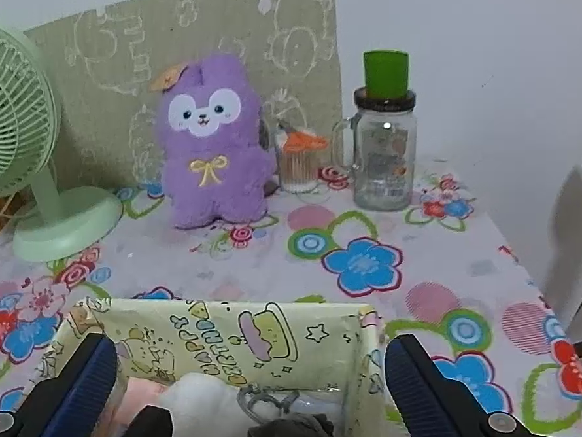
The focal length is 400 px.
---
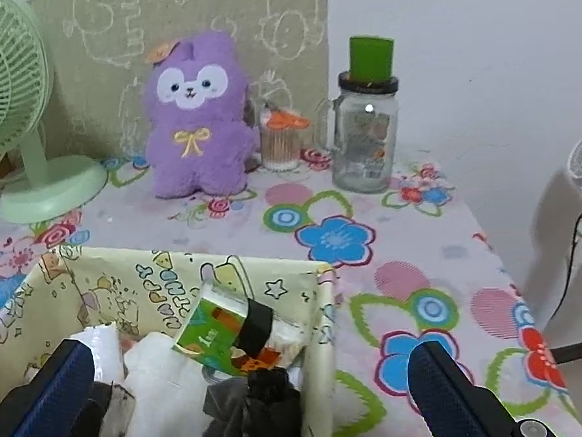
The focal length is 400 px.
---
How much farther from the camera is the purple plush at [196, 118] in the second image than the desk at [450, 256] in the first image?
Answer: 0.077 metres
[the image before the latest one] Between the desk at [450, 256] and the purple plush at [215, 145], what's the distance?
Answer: 0.286 metres
